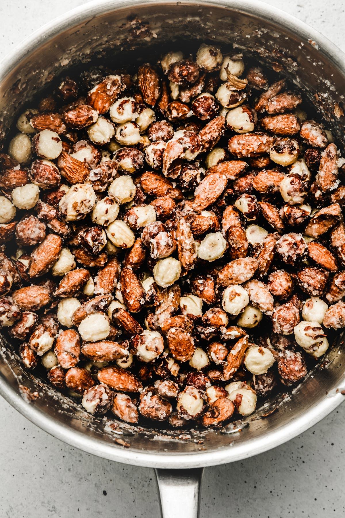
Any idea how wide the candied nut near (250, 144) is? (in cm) 1.1cm
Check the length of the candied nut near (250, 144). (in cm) 2.1cm
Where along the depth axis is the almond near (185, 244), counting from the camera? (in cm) 21.5cm
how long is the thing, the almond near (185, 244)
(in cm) 2.3cm
